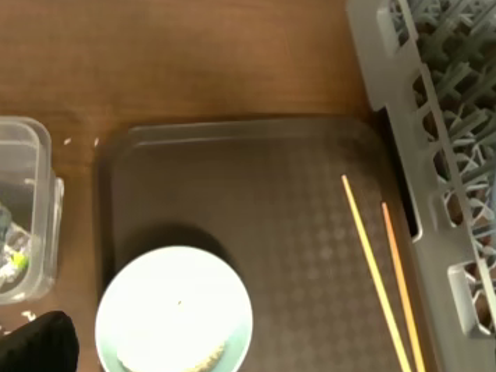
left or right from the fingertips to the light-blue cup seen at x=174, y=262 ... Left.
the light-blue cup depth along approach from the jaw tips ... 23.5 centimeters.
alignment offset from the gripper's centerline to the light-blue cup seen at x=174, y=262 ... 9.3 centimeters left, 16.1 centimeters down.
